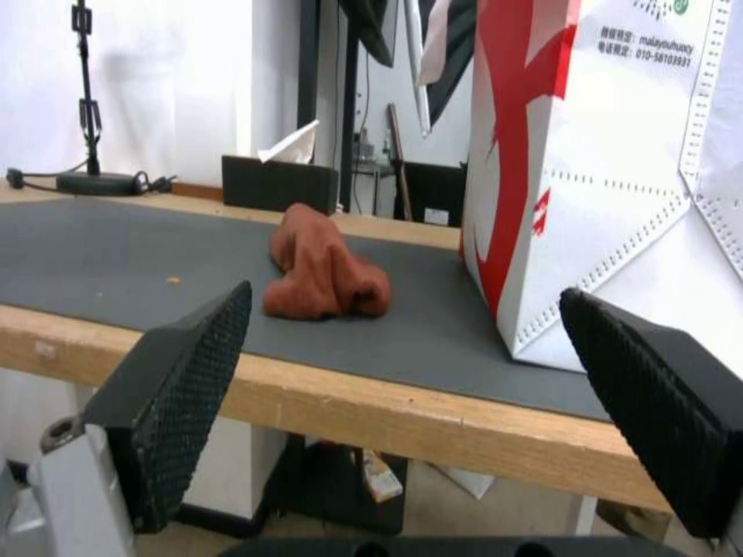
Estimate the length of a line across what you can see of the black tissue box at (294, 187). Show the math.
Physical size ≈ 24.3 cm
Endpoints: (222, 180), (337, 192)
Size in the image = √((337 − 222)² + (192 − 180)²) = 116 px
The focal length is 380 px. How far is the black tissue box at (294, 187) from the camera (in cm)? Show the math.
Distance from the camera = focal length × physical size ÷ size in the image = 380 × 24.3 ÷ 116 = 79.6 cm
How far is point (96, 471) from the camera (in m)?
0.062
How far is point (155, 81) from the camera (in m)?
0.910
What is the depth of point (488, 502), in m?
1.256
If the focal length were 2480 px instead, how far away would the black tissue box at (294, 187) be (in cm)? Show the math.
Distance from the camera = focal length × physical size ÷ size in the image = 2480 × 24.3 ÷ 116 = 519.5 cm
